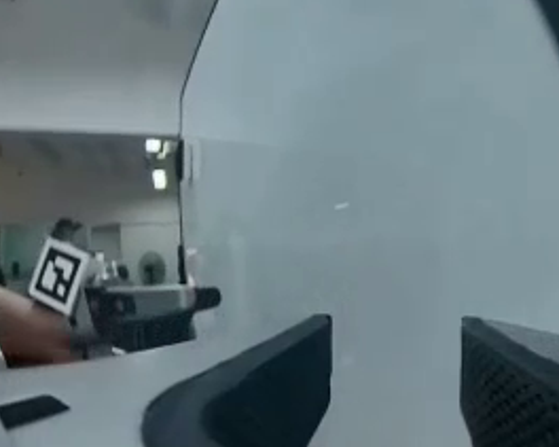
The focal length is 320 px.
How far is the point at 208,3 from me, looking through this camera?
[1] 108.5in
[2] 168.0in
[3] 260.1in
1

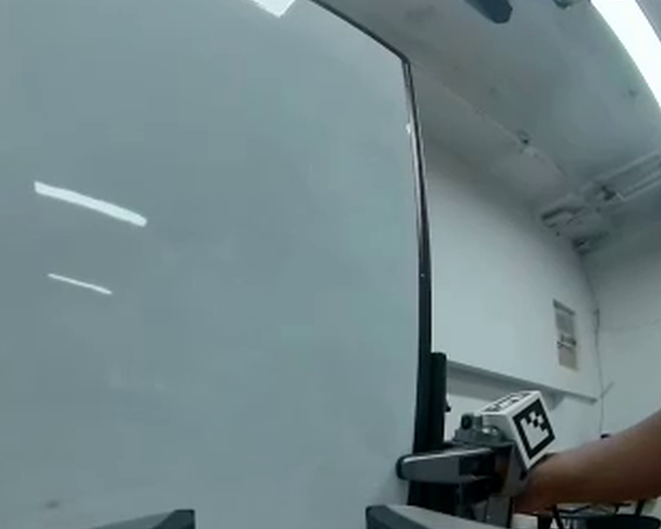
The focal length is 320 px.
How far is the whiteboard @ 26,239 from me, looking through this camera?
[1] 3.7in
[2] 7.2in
2

